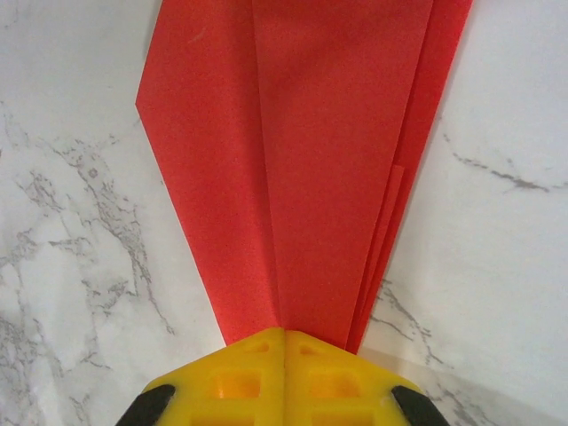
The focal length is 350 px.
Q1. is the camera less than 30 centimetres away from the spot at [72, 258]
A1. Yes.

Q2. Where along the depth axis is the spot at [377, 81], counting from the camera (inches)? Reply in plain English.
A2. The camera is separated from the spot at [377, 81] by 3 inches.

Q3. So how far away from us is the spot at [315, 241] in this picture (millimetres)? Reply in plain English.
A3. Seen from the camera, the spot at [315, 241] lies at a depth of 87 millimetres.

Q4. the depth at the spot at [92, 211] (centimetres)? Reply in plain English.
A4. The spot at [92, 211] lies at roughly 14 centimetres from the camera.

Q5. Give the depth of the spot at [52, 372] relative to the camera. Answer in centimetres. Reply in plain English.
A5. From the viewpoint of this photo, the spot at [52, 372] is 15 centimetres away.

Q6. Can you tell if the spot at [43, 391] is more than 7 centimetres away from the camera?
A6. Yes.

